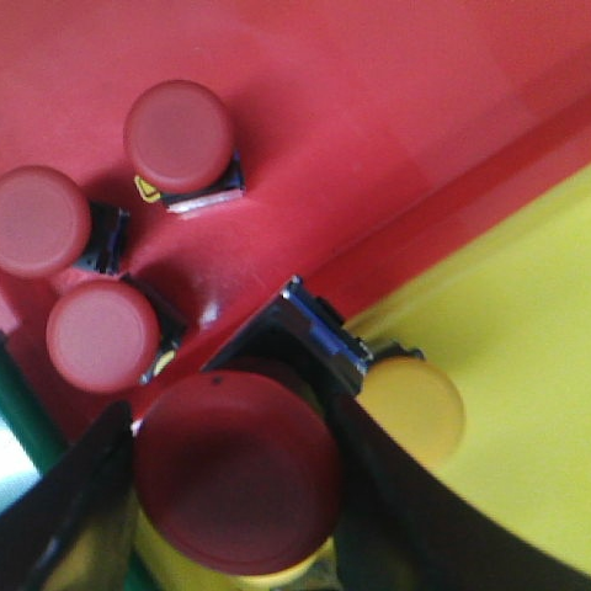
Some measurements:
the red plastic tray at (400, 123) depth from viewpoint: 27.8 cm
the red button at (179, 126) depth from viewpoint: 20.7 cm
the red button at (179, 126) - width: 3.7 cm
